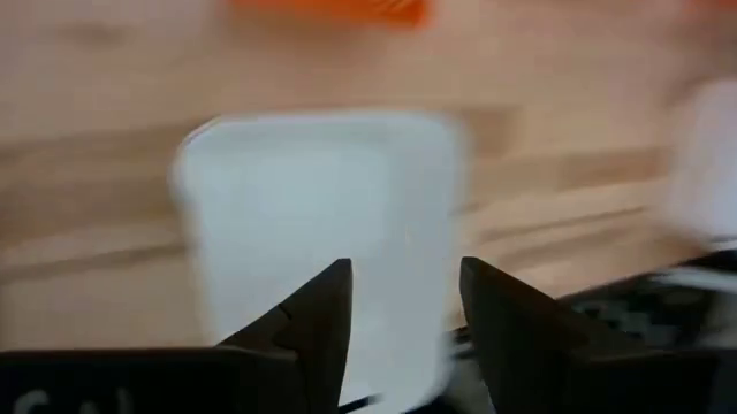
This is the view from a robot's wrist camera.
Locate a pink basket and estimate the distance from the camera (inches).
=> I can't tell, because I don't see any pink basket.
Distance of the spot at (266, 150) relative to the spot at (45, 197)?
=> 5.4 inches
Give the pixel coordinates of a white basket.
=> (317, 219)
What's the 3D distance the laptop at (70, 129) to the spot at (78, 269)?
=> I don't see a laptop.
